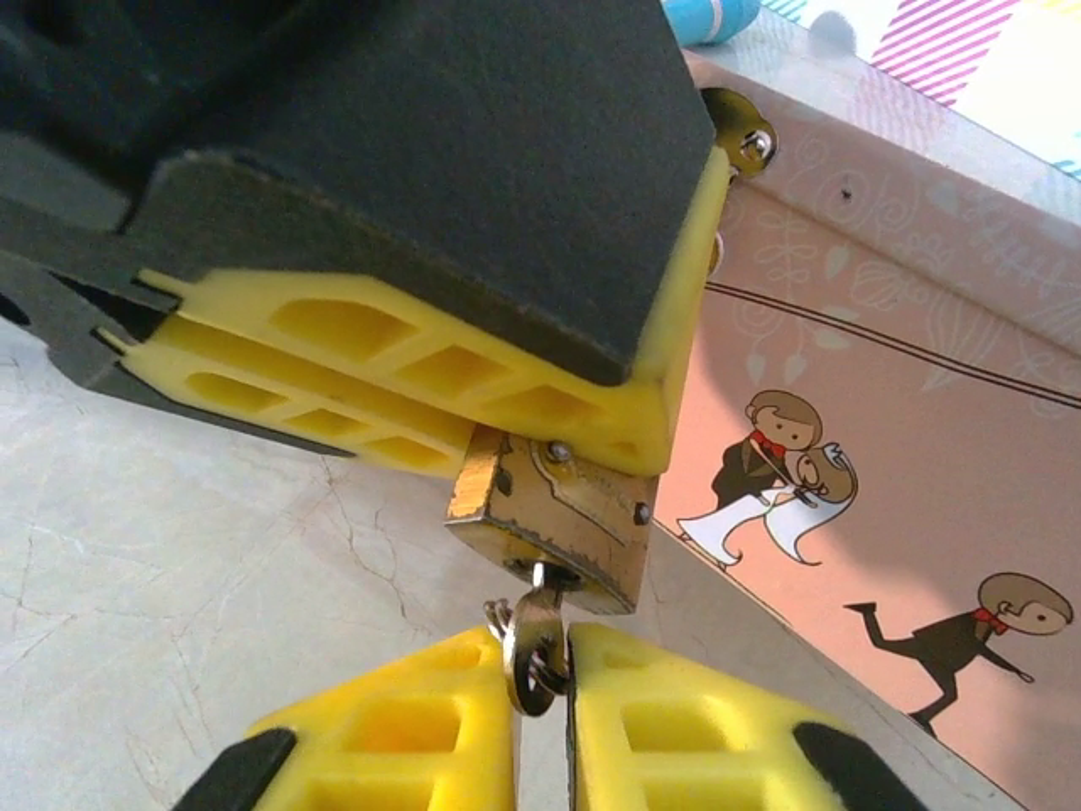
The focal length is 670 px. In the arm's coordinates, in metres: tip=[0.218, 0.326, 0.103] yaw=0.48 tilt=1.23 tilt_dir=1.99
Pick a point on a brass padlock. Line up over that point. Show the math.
Brass padlock: pixel (549, 516)
Going straight down, the gripper lands at: (543, 658)
Error right in the picture ≈ -0.004 m
Error up in the picture ≈ 0.004 m
Picture right, in the arm's axes = (cos(yaw), sin(yaw)) = (cos(0.48), sin(0.48)) = (0.887, 0.462)
Picture up, in the arm's axes = (-sin(yaw), cos(yaw)) = (-0.462, 0.887)
Move = error right × picture right + error up × picture up = -0.004 × (0.887, 0.462) + 0.004 × (-0.462, 0.887) = (-0.005, 0.002) m
Goal = tip + move = (0.218, 0.326) + (-0.005, 0.002) = (0.213, 0.328) m
Length of the move = √((-0.005)² + 0.002²) = 0.005 m
Lined up before moving (within 0.02 m)? 0.005 < 0.02, so yes
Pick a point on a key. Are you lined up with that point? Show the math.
Key: pixel (536, 649)
Going straight down, the gripper lands at: (543, 658)
Error right in the picture ≈ -0.003 m
Error up in the picture ≈ -0.006 m
Picture right, in the arm's axes = (cos(yaw), sin(yaw)) = (cos(0.48), sin(0.48)) = (0.887, 0.462)
Picture up, in the arm's axes = (-sin(yaw), cos(yaw)) = (-0.462, 0.887)
Move = error right × picture right + error up × picture up = -0.003 × (0.887, 0.462) + (-0.006) × (-0.462, 0.887) = (0.000, -0.007) m
Goal = tip + move = (0.218, 0.326) + (0.000, -0.007) = (0.218, 0.319) m
Length of the move = √(0.000² + (-0.007)²) = 0.007 m
Lined up (within 0.02 m)? 0.007 < 0.02, so yes
